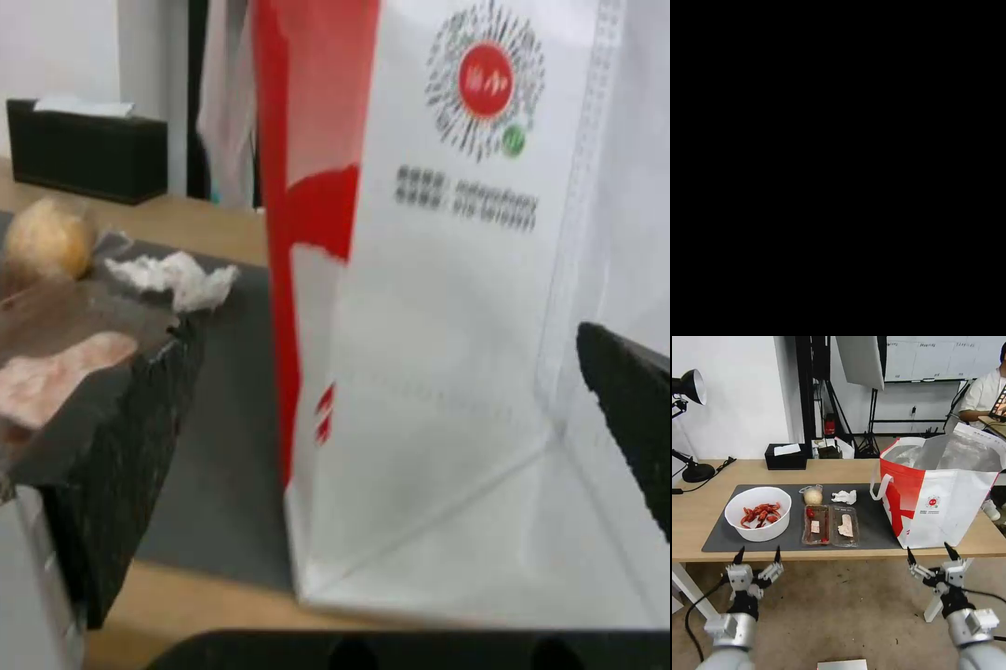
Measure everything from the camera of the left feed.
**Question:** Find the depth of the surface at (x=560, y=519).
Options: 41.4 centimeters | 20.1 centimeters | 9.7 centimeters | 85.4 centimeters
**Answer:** 20.1 centimeters

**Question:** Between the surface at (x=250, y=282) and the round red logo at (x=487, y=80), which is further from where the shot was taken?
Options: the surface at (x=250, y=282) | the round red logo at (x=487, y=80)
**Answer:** the surface at (x=250, y=282)

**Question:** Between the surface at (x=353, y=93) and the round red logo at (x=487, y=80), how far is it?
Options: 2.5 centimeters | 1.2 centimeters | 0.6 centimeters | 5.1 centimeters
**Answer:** 5.1 centimeters

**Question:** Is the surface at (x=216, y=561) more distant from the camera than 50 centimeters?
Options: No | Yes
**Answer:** No

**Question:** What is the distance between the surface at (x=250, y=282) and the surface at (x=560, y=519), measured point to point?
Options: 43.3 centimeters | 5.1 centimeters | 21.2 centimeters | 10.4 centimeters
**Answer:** 43.3 centimeters

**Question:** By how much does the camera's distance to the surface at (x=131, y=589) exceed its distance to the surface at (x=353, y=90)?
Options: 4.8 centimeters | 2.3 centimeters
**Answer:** 4.8 centimeters

